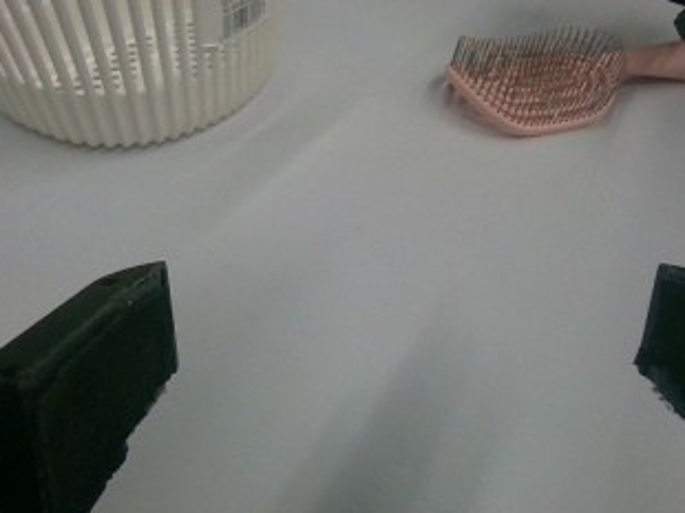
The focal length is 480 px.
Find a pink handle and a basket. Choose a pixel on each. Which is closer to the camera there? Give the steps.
Pink handle: at (679, 60), depth ≈ 33.8 cm
Basket: at (116, 65), depth ≈ 19.2 cm
Compare the depths: 19.2 < 33.8
Closer: basket
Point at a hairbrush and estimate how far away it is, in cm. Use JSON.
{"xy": [538, 80], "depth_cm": 30.8}
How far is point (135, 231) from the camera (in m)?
0.20
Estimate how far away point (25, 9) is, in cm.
17.2
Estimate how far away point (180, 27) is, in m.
0.19
